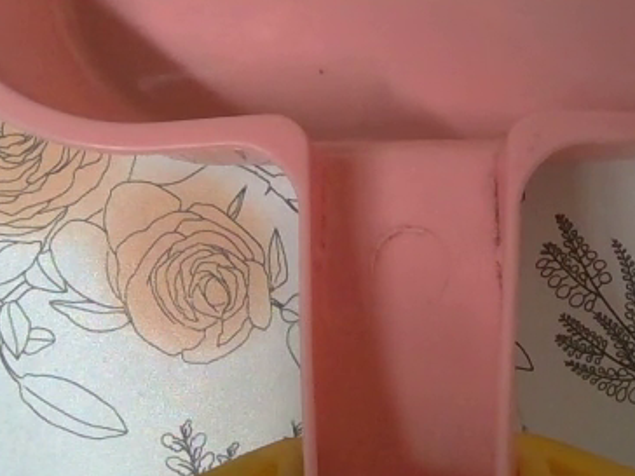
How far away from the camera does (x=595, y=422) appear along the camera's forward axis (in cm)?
11.0

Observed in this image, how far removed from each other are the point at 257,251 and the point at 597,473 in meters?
0.064

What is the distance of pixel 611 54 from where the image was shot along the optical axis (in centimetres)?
10.7

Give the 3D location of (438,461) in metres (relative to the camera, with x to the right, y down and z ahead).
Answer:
(0.015, 0.027, 0.082)

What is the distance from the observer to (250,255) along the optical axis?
0.118 metres

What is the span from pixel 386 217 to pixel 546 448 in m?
0.036

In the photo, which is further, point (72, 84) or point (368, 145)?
point (72, 84)

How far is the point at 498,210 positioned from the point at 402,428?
0.029 m

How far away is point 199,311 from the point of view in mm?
120

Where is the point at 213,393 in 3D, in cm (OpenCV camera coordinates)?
(-1.7, 2.6, 12.0)

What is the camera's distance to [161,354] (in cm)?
12.1

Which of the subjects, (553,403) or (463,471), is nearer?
(463,471)

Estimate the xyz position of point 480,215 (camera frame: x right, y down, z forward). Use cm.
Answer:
(2.1, -0.3, 8.6)

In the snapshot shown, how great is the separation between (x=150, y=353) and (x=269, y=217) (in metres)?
0.031

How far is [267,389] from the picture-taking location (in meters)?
0.118

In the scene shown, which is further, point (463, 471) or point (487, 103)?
point (487, 103)

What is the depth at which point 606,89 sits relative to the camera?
0.107 metres

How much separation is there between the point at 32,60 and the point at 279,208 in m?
0.044

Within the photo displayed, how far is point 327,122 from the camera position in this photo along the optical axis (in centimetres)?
11.5

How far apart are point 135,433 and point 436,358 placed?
0.204 ft

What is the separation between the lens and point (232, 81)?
117 mm
